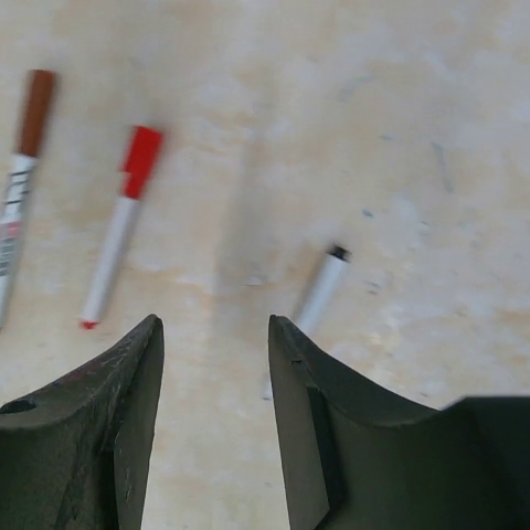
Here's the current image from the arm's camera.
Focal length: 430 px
Input: Edge to edge, how wide is the red pen cap at pixel (146, 144) (millimeters)? Return JSON.
Output: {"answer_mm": 12}
Input: How far back from the lens is the red pen cap at pixel (146, 144) (millimeters)? Return JSON.
Output: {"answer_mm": 201}
Input: I need the length of the red pen cap at pixel (146, 144). (Unit: millimeters) Return JSON.
Output: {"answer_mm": 34}
